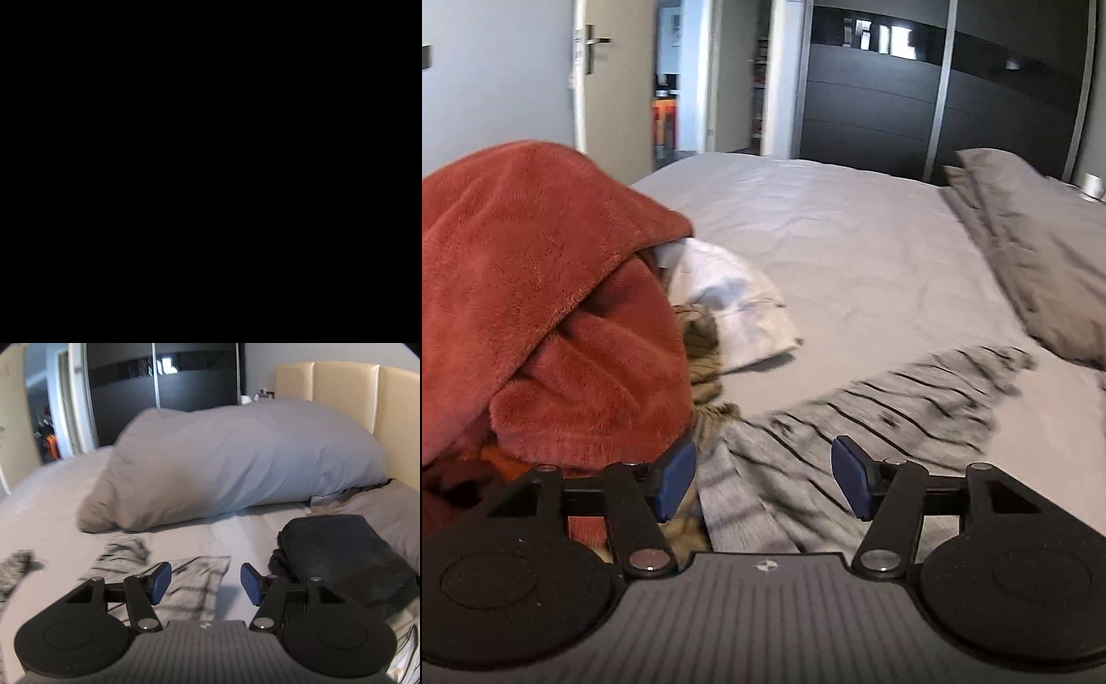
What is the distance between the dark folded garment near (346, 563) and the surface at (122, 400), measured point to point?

about 2280 millimeters

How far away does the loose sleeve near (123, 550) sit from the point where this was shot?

about 335 millimeters

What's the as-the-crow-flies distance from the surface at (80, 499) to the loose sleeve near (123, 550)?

about 391 millimeters

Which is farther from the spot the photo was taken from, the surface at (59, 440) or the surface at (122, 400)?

the surface at (59, 440)

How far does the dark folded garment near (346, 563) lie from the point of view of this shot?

about 201 millimeters

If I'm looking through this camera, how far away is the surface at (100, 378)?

about 1477 millimeters

